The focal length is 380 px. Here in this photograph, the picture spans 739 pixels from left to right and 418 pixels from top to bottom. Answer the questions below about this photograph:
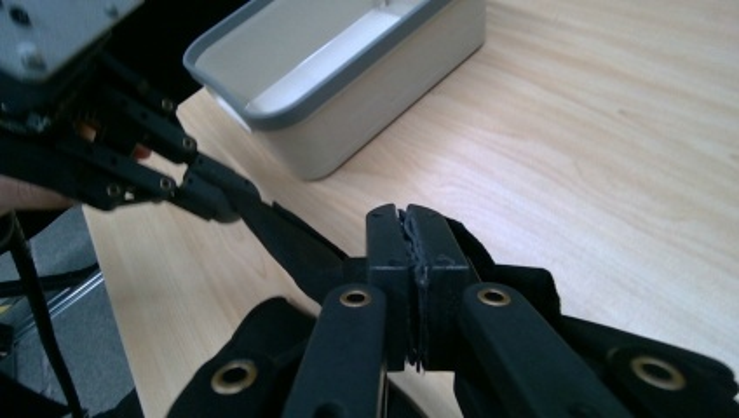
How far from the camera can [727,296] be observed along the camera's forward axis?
0.209 metres

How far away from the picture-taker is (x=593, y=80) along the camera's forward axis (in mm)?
322

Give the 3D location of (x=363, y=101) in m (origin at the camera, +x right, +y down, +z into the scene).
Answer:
(-0.005, -0.088, 0.314)

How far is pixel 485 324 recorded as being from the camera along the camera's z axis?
0.062 metres

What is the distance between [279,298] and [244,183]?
0.097 m

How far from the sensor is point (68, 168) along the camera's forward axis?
0.162m

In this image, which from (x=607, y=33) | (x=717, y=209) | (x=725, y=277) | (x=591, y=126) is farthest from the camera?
(x=607, y=33)

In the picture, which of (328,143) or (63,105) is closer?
(63,105)

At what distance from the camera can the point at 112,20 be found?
5.84 inches

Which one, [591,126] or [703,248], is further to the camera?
[591,126]

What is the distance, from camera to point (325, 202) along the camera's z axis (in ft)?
1.086

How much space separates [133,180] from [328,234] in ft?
0.522

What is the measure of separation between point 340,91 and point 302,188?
10.2cm

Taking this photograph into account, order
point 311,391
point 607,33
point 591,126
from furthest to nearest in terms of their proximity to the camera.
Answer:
point 607,33
point 591,126
point 311,391

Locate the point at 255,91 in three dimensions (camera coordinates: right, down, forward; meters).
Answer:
(-0.132, -0.136, 0.439)

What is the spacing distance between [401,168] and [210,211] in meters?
0.172

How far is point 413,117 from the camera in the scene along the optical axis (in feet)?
1.175

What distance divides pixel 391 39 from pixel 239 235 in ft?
0.688

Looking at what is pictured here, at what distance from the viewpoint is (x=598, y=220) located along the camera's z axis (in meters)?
0.254

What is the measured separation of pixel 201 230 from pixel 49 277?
1.287 meters

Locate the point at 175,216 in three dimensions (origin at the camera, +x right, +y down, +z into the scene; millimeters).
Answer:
(-193, 8, 377)

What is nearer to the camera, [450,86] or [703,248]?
[703,248]

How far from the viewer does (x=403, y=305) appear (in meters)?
0.078
